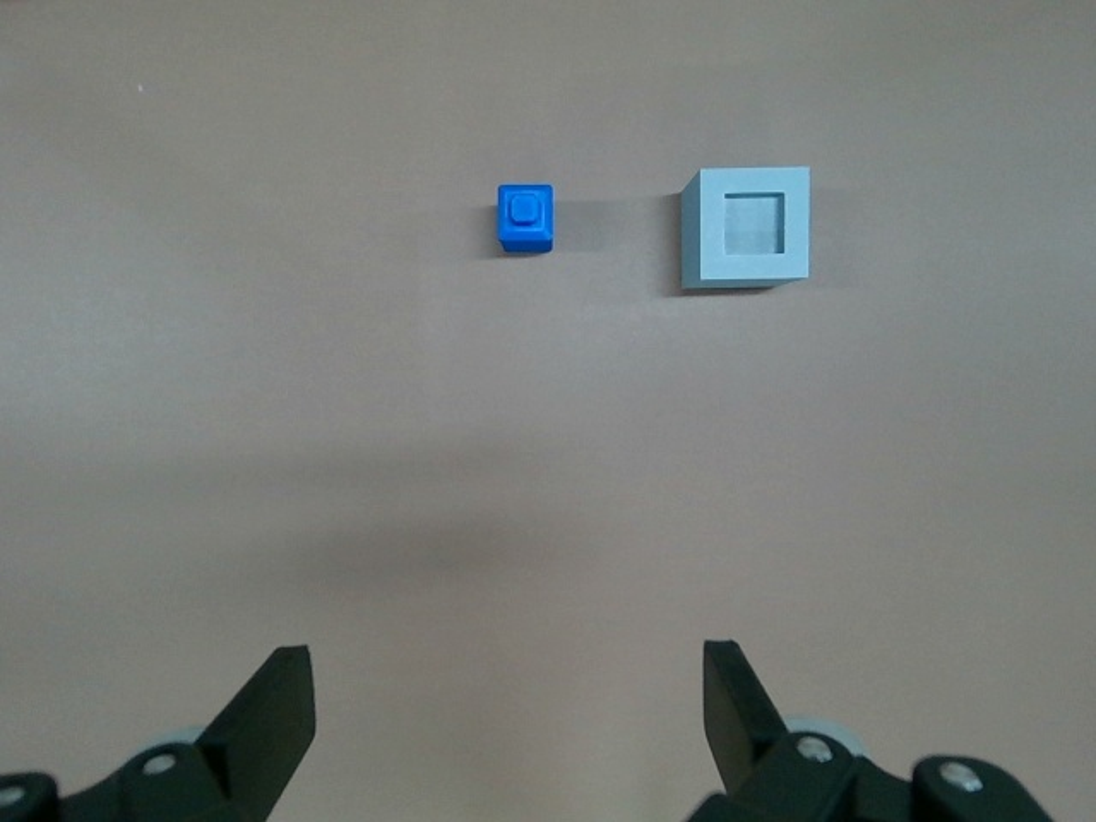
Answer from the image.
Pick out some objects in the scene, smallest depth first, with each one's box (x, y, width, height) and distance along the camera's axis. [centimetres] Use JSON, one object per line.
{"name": "small blue block", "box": [497, 183, 56, 70], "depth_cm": 54.6}
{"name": "light blue square block", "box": [682, 166, 128, 123], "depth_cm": 54.8}

